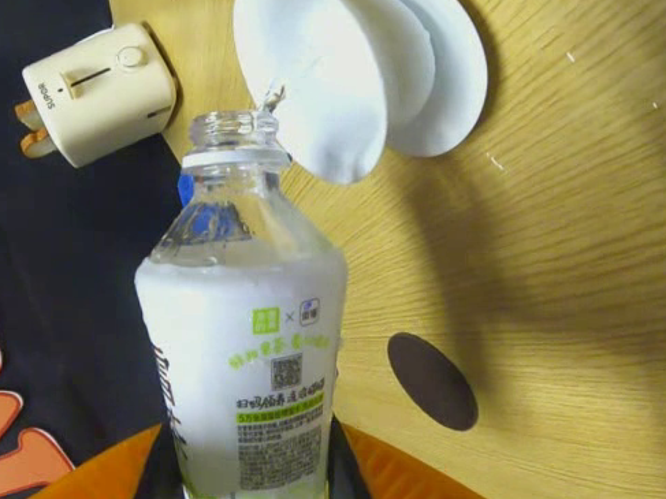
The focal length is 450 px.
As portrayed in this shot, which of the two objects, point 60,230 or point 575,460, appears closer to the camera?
point 575,460

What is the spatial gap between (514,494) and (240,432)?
13.49 inches

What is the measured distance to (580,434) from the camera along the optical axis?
215 mm

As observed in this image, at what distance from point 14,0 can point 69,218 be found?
46.4cm

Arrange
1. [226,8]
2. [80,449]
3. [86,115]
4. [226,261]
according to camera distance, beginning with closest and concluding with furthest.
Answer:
[226,261] < [226,8] < [86,115] < [80,449]

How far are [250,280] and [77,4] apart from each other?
0.769 meters

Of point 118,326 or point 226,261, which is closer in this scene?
point 226,261

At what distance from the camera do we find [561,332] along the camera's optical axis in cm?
19.6

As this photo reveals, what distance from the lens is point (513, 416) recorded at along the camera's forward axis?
0.265 m

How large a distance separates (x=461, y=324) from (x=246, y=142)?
207 mm

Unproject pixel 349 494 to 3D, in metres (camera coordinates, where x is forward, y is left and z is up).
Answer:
(0.099, -0.008, -0.072)

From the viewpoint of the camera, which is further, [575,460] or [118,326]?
[118,326]

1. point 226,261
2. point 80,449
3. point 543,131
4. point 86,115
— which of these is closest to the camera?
point 226,261

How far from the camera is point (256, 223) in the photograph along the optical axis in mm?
109

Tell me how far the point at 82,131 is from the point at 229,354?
18.08 inches

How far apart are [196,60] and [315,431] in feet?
1.255

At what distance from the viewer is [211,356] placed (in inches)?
3.87

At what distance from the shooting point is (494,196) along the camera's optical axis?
7.58 inches

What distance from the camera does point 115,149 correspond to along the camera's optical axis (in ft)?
1.875

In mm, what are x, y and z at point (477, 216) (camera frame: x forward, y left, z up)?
(209, -73, 18)

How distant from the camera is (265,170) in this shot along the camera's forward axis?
4.62 inches

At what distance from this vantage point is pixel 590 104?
12.6 cm

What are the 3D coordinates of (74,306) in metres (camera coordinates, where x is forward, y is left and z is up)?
(0.550, 0.371, -0.097)
